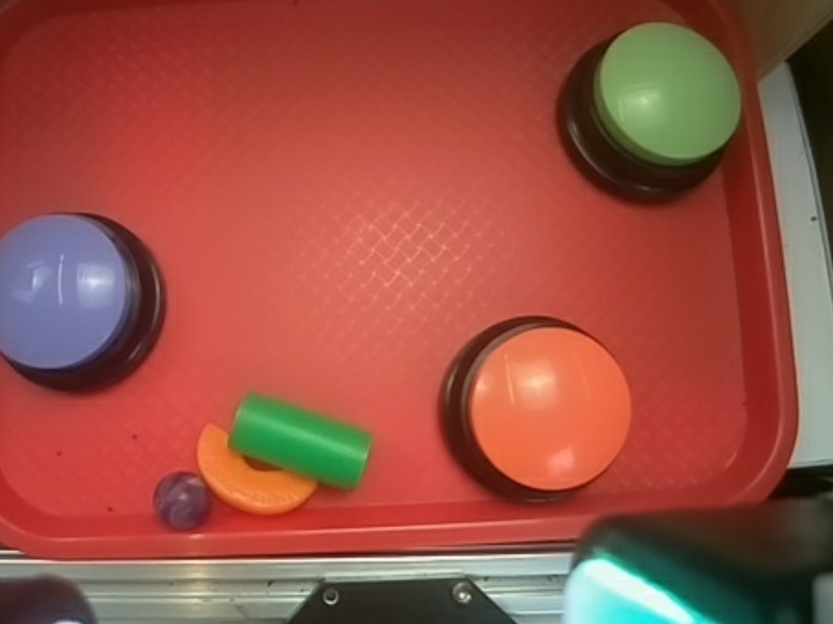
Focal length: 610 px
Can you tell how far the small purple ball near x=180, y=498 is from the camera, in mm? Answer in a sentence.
The small purple ball near x=180, y=498 lies at roughly 291 mm from the camera.
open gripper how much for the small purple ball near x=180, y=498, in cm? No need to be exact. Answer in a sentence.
Measured across, the small purple ball near x=180, y=498 comes to 3 cm.
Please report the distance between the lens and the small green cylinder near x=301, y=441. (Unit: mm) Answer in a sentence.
From the lens, the small green cylinder near x=301, y=441 is about 287 mm away.
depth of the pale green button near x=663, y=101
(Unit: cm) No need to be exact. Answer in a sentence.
The distance between the lens and the pale green button near x=663, y=101 is 29 cm.
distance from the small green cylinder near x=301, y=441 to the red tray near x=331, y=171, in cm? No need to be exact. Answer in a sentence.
The actual distance between the small green cylinder near x=301, y=441 and the red tray near x=331, y=171 is close to 14 cm.
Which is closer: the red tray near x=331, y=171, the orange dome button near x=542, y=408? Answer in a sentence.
The nearer to the camera, of the red tray near x=331, y=171 and the orange dome button near x=542, y=408, is the orange dome button.
